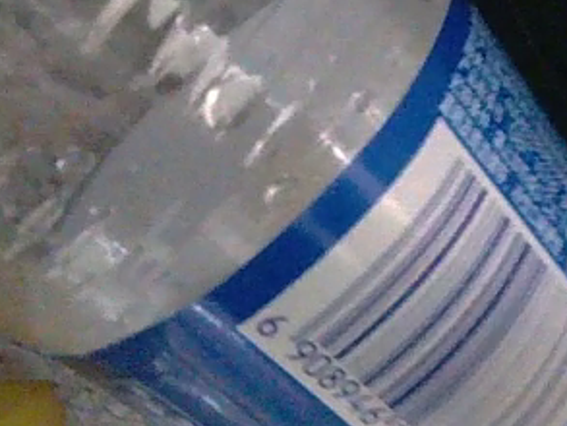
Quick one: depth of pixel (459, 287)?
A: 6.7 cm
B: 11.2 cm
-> A: 6.7 cm
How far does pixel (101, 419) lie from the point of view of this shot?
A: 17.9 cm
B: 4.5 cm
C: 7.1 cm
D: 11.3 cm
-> D: 11.3 cm
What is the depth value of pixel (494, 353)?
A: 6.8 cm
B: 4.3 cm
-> A: 6.8 cm
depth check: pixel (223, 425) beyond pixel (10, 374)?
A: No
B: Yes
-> A: No
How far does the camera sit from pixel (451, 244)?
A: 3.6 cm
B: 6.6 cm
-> B: 6.6 cm
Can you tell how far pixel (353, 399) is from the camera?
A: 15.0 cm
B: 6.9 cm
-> B: 6.9 cm
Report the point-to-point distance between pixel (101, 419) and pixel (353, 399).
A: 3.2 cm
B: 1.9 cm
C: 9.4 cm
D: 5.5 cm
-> D: 5.5 cm
